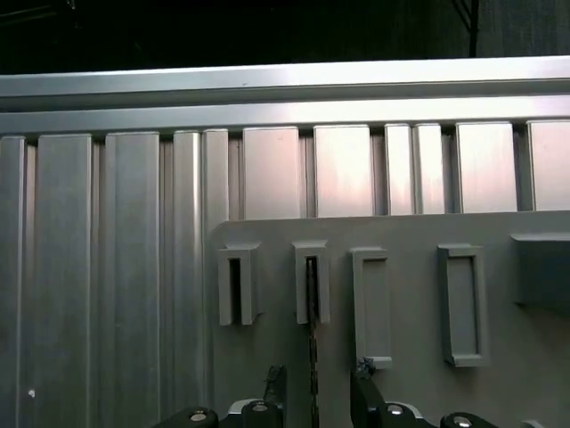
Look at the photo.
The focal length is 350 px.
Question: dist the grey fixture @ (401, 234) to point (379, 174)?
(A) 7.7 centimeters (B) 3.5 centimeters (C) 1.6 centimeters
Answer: B

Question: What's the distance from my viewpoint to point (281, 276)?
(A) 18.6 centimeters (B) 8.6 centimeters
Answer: A

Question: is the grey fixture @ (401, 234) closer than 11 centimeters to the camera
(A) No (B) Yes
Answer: A

